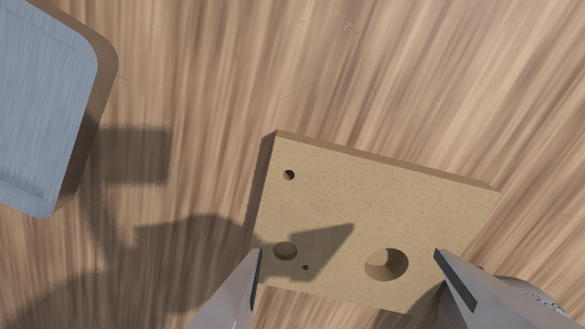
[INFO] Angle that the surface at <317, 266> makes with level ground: 0 degrees
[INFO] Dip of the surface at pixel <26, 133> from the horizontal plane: 0 degrees
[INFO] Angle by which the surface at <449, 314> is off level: 90 degrees
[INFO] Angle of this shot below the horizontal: 67 degrees
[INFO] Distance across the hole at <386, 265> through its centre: 3 cm
